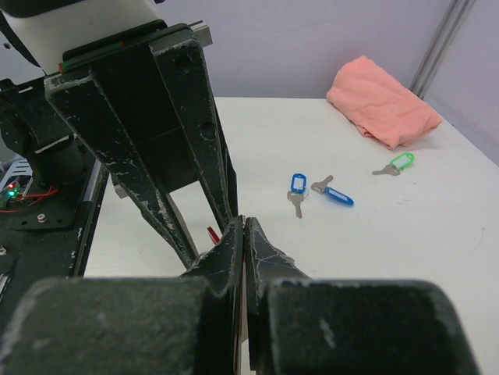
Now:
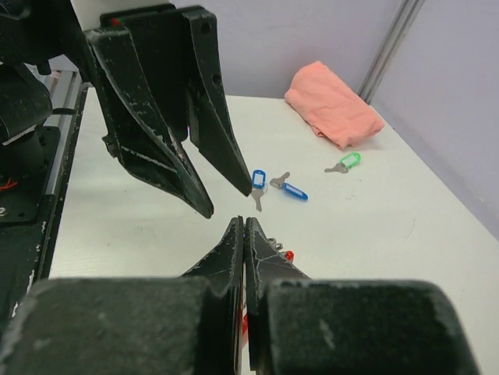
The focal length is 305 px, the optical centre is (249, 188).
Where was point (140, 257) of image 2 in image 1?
[172, 266]
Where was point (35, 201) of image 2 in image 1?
[73, 208]
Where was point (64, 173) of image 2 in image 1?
[102, 180]
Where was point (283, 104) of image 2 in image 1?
[325, 104]
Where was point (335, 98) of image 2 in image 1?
[383, 94]
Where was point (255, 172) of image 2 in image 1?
[295, 176]
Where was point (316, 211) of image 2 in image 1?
[364, 218]
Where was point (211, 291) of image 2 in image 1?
on the gripper
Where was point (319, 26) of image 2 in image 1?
[363, 19]
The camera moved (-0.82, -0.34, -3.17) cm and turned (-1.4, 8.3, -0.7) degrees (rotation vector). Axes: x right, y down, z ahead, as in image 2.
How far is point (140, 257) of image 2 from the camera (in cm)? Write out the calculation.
Match in image 1: (172, 266)
Lens distortion: small
Without the rotation = (172, 266) rotated by (1.4, -8.3, 0.7) degrees = (123, 260)
Disparity in x = 123 - 140 = -17 px
Pixels from centre = 123 - 249 = -126 px
Depth = (focal length * move right - pixels from centre * move ahead) / disparity = (305 * (-0.82) - (-126) * (-3.17)) / (-17) = (-250.1 - 399.42) / (-17) = -649.52 / (-17) = 38.2 cm
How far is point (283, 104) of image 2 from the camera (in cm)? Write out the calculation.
Match in image 1: (325, 104)
Lens distortion: small
Without the rotation = (325, 104) rotated by (1.4, -8.3, 0.7) degrees = (281, 99)
Disparity in y = 99 - 104 = -5 px, too small to triangulate
Depth by eye ~ 72.6 cm
